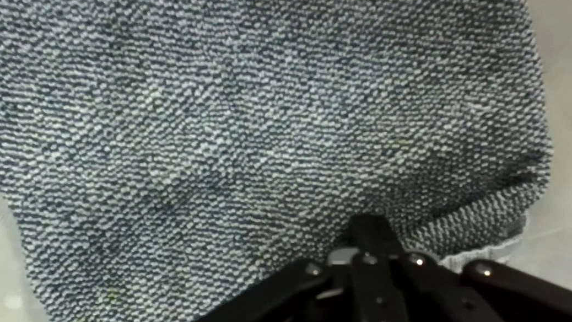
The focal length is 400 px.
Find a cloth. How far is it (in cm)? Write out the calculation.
Pixel: (197, 124)
Edges: (3, 195), (539, 195)
Apparent size = 539 − 3 = 536 px
Physical size ≈ 23.4 cm
Depth = focal length × physical size / apparent size = 400 × 23.4 / 536 = 17.5 cm
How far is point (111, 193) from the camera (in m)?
0.172
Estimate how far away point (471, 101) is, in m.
0.177
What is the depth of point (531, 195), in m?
0.183
